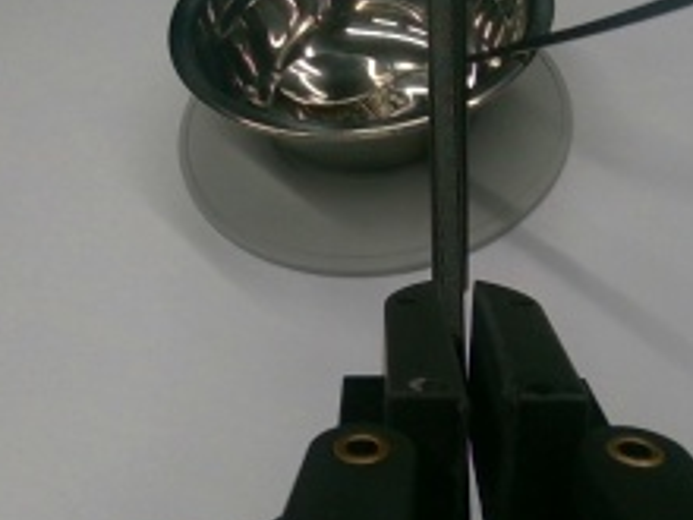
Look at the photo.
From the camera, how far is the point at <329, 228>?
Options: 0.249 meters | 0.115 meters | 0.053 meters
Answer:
0.249 meters
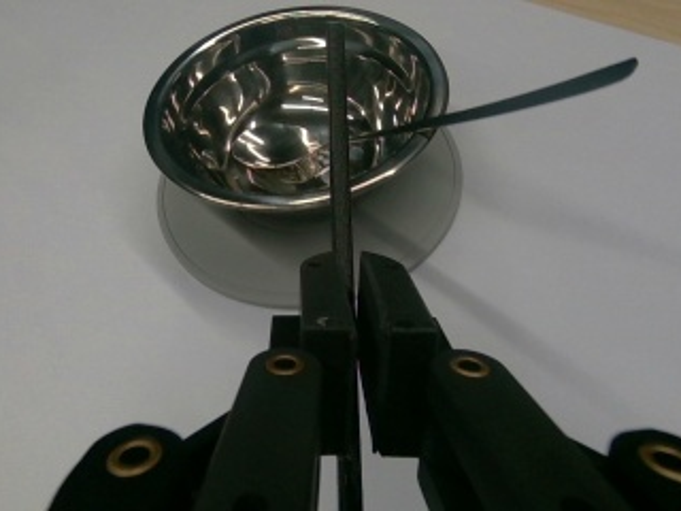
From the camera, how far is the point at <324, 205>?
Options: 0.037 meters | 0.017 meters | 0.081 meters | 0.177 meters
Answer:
0.177 meters
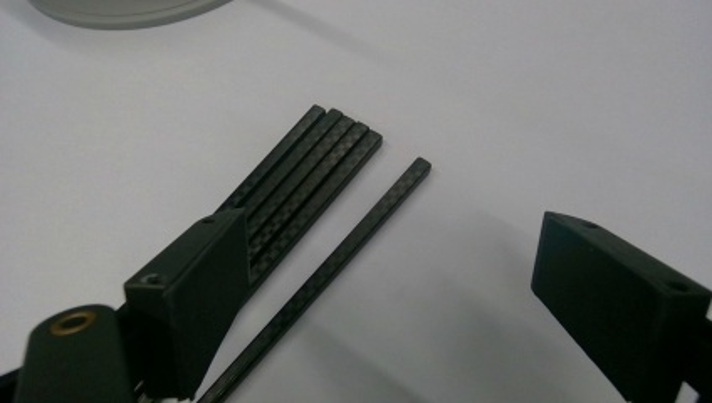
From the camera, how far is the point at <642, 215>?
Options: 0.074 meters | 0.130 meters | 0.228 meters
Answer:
0.130 meters
